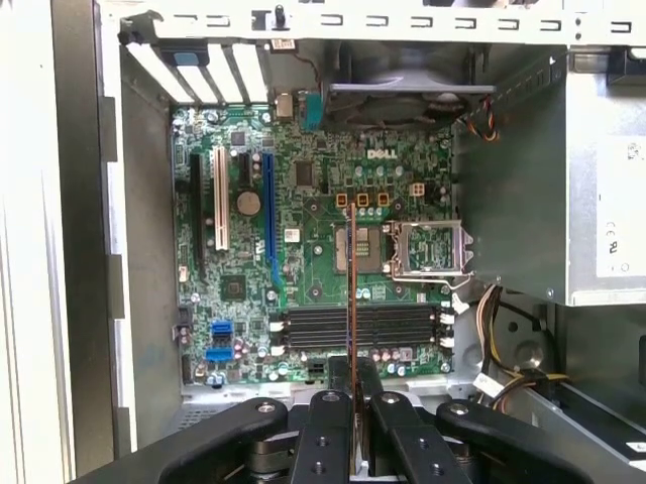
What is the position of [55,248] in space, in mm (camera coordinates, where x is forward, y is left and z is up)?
(347, 236, -2)

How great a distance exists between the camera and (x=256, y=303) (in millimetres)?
353

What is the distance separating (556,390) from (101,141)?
0.372 m

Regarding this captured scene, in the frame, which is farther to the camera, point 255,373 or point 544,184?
point 255,373

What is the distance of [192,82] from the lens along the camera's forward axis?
0.291 metres

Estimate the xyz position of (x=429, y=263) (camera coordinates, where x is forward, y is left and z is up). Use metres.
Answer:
(0.360, -0.095, -0.016)

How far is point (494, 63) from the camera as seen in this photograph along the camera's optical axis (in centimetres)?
24.0

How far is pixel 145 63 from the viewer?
256 millimetres

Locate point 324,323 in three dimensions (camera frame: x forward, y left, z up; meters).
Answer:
(0.352, -0.001, -0.068)

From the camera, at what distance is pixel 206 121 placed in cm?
34.2

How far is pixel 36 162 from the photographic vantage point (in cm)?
34.3

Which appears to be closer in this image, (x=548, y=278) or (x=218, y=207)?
(x=548, y=278)

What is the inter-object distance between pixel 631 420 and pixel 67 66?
0.416m

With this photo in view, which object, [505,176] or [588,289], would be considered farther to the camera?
[505,176]

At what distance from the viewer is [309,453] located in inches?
3.33

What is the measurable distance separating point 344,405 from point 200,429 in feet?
0.128

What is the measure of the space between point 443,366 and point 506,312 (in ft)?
0.267

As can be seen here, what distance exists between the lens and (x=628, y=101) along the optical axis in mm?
218

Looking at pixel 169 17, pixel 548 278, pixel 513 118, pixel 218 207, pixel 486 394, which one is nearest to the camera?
pixel 169 17

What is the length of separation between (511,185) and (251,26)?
0.197 m

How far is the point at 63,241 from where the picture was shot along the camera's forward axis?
0.190m

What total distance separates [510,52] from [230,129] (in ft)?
0.728

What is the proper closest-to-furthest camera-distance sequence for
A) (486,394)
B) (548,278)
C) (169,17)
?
(169,17) < (548,278) < (486,394)
